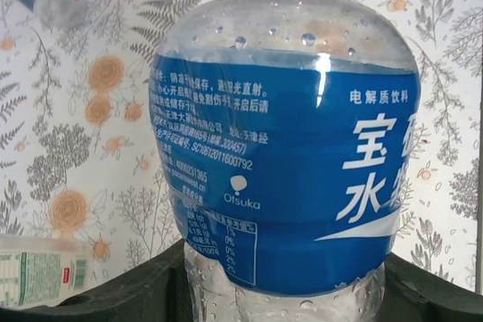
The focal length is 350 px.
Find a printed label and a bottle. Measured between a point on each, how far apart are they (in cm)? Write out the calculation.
Printed label: at (284, 160), depth ≈ 6.0 cm
Bottle: at (284, 87), depth ≈ 5.6 cm
Difference in the image plane ≈ 1.1 cm
Depth difference = 6.0 − 5.6 = 0.4 cm
Total distance = √(difference in the image plane² + depth difference²) = √(1.1² + 0.4²) = 1.2 cm
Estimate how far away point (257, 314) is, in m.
0.077
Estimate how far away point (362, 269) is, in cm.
7.4
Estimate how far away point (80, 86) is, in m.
0.366
